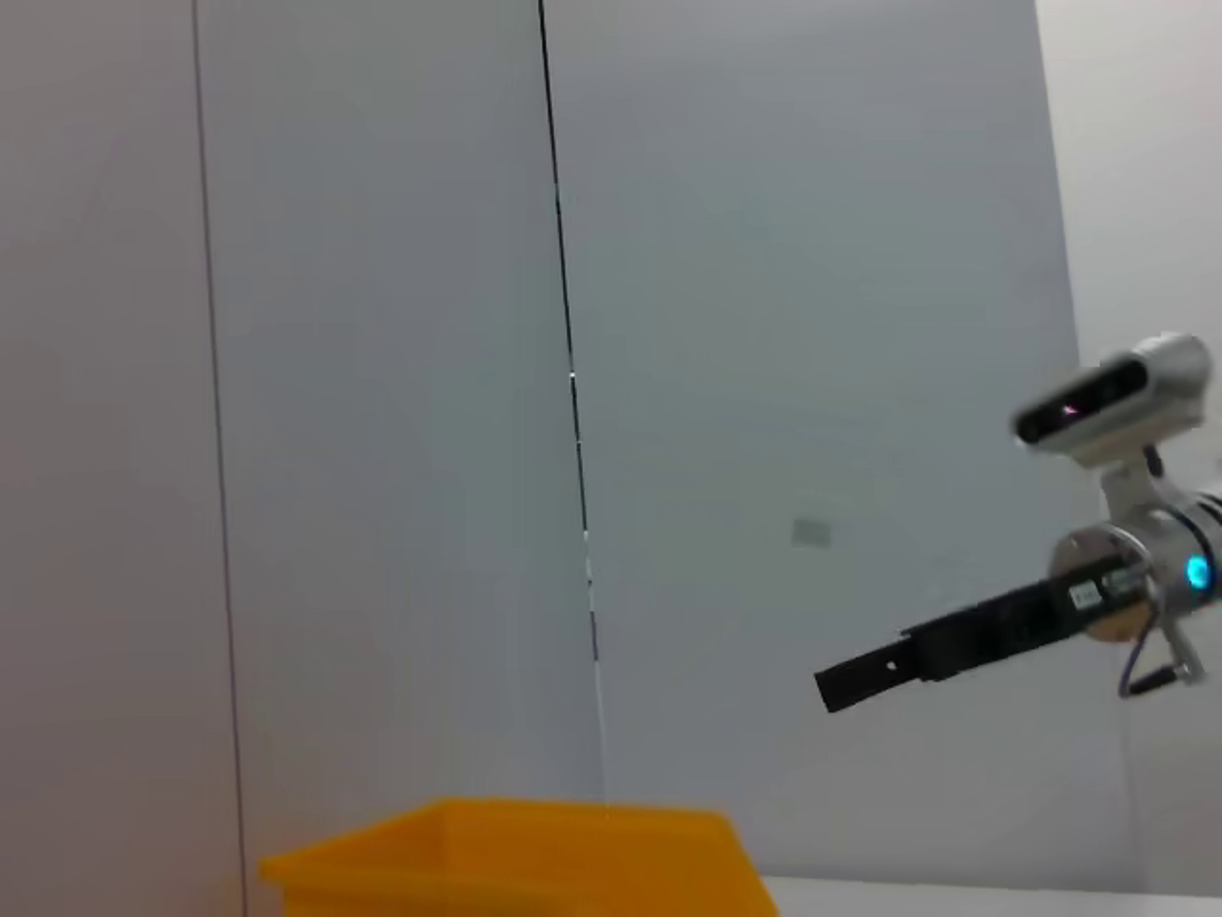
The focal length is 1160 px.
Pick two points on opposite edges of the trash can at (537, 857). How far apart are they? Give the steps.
Real size ≈ 23.2 cm
Endpoints: (270, 857), (747, 857)
Apparent size = 747 - 270 = 477 px
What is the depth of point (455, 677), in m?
0.81
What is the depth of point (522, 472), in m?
0.92
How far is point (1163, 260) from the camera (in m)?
0.97
